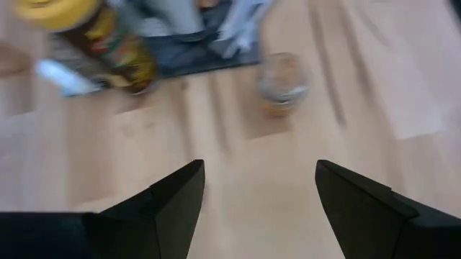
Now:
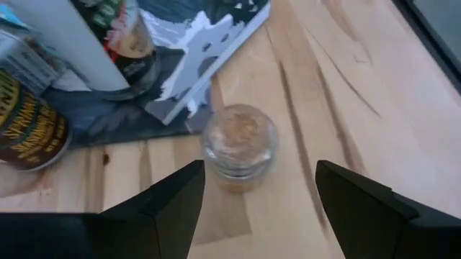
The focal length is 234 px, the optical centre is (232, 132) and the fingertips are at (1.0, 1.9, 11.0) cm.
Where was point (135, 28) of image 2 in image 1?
out of view
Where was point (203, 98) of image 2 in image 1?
[253, 37]
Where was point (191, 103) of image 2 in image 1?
[242, 41]
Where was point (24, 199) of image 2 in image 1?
[135, 114]
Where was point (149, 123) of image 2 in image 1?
[213, 58]
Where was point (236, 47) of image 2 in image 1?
out of view
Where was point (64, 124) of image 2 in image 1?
[154, 61]
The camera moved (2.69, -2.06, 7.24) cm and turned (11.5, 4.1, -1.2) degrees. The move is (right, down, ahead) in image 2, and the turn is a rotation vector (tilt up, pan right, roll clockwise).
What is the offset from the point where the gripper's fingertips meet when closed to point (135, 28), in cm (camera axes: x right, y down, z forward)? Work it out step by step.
Same point in image 1: out of view, so can't triangulate
Depth ≈ 13.8 cm
Right of the camera = (x - centre x) * depth / focal length = (135 - 232) * 13.8 / 234 = -5.7 cm
Down from the camera = (y - centre y) * depth / focal length = (28 - 132) * 13.8 / 234 = -6.1 cm
From the fingertips = (right, down, depth) - fingertips = (-5.7, -6.1, 13.8) - (1.0, 1.9, 11.0) = (-6.7, -8.0, 2.8) cm
Between the fingers? no
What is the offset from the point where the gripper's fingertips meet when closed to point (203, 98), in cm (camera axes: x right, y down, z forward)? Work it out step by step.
Same point in image 1: (253, 37)
Lens distortion: small
Without the rotation = (253, 37) rotated by (-11.5, -4.1, 1.2) degrees = (237, 89)
Parallax in x = 237 - 203 = 34 px
Pixels from centre = 237 - 232 = 5 px
Depth = (focal length * move right - pixels from centre * move ahead) / parallax = (234 * 2.69 - 5 * 7.24) / 34 = (629.46 - 36.2) / 34 = 593.26 / 34 = 17.4 cm
Right of the camera = (x - centre x) * depth / focal length = (203 - 232) * 17.4 / 234 = -2.2 cm
Down from the camera = (y - centre y) * depth / focal length = (98 - 132) * 17.4 / 234 = -2.5 cm
From the fingertips = (right, down, depth) - fingertips = (-2.2, -2.5, 17.4) - (1.0, 1.9, 11.0) = (-3.2, -4.4, 6.4) cm
Between the fingers? no
